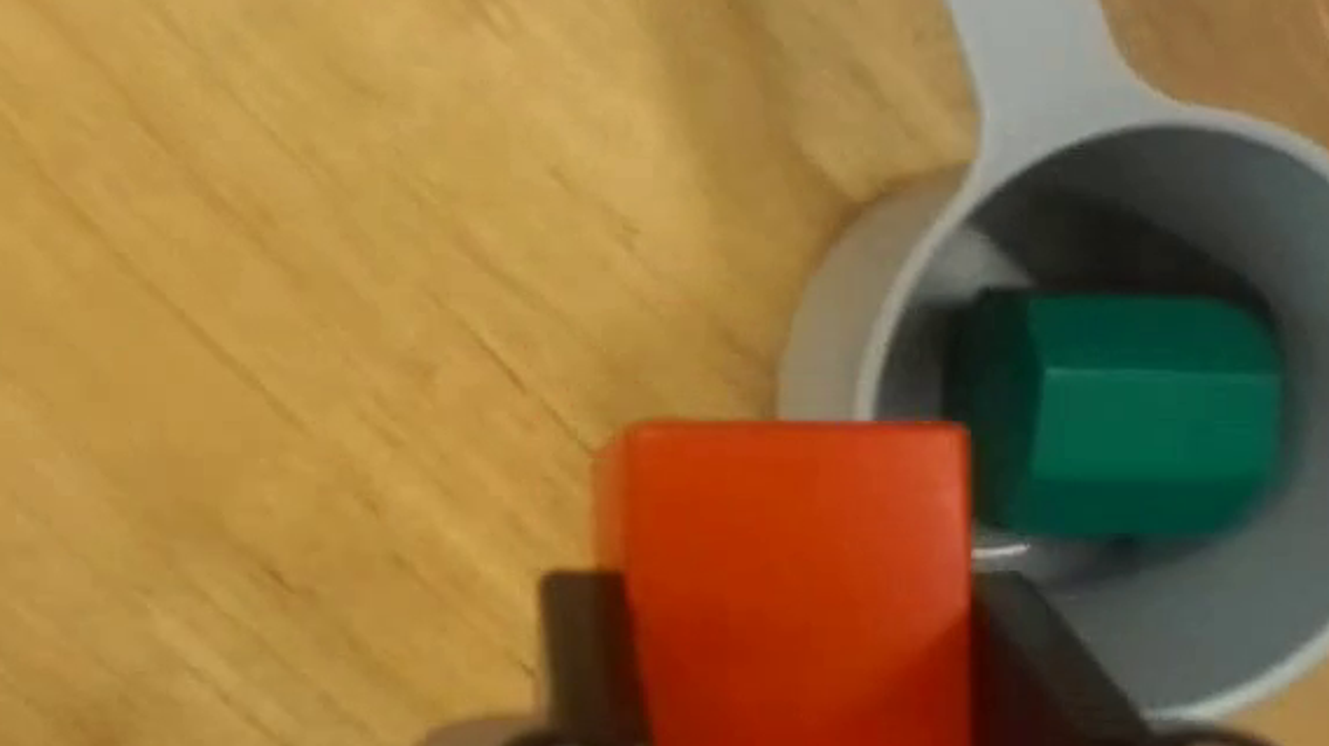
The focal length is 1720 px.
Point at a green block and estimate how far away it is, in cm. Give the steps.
Location: (1114, 391)
Edge pixels: (947, 412), (1280, 420)
Apparent size = sqrt((1280 - 947)^2 + (420 - 412)^2) = 333 px
Physical size: about 4.8 cm
Distance from the camera = focal length * physical size / apparent size = 1720 * 4.8 / 333 = 24.8 cm
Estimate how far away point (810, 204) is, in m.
0.282
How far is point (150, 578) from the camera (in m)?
0.279
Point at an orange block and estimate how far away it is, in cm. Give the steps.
Location: (782, 527)
Edge pixels: (628, 598), (969, 598)
Apparent size = 969 - 628 = 341 px
Physical size: about 3.2 cm
Distance from the camera = focal length * physical size / apparent size = 1720 * 3.2 / 341 = 16.1 cm
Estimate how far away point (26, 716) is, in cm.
28.0
